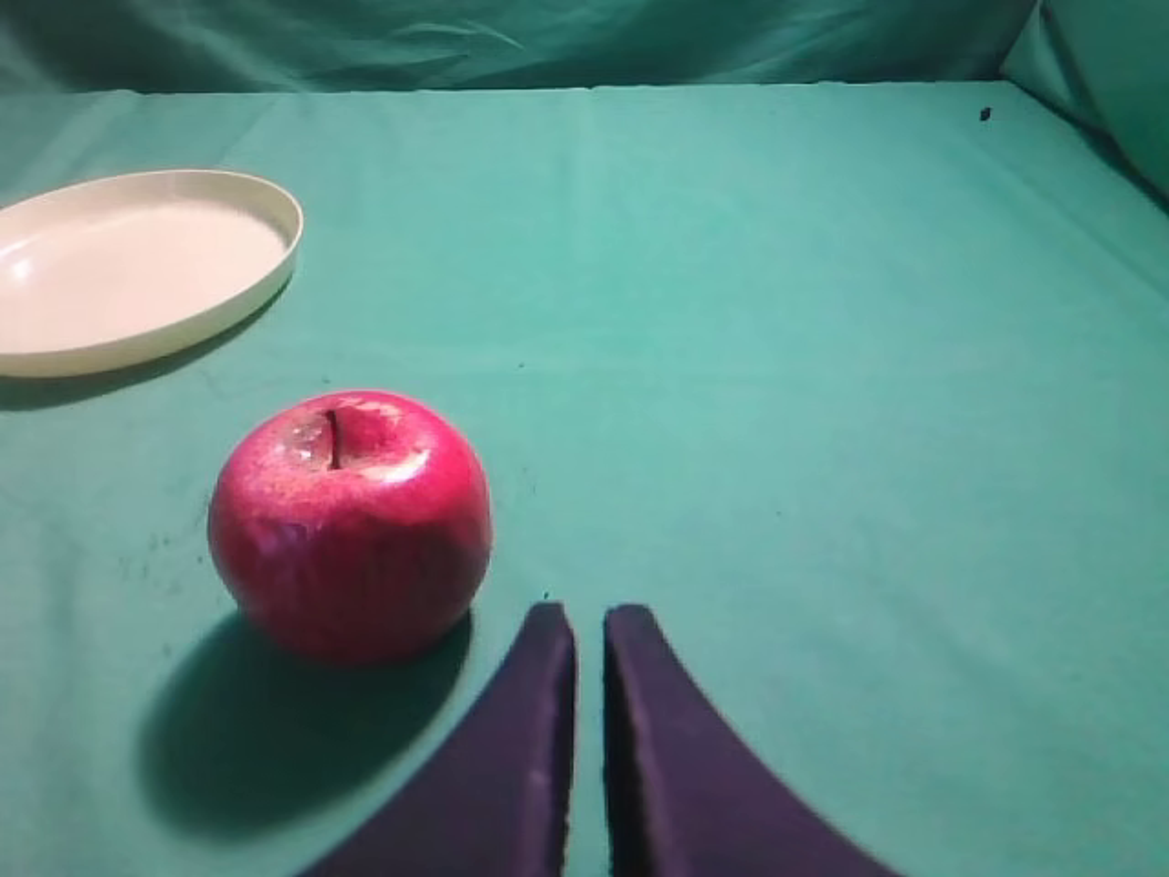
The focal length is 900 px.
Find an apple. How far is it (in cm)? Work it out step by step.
Location: (351, 521)
Endpoints: (209, 526), (490, 526)
Size in pixels = 490 - 209 = 281 px
Actual size ≈ 7.4 cm
Distance = focal length × actual size / size in pixels = 900 × 7.4 / 281 = 23.7 cm
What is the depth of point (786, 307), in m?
0.44
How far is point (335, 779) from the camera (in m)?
0.24
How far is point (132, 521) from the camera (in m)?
0.32
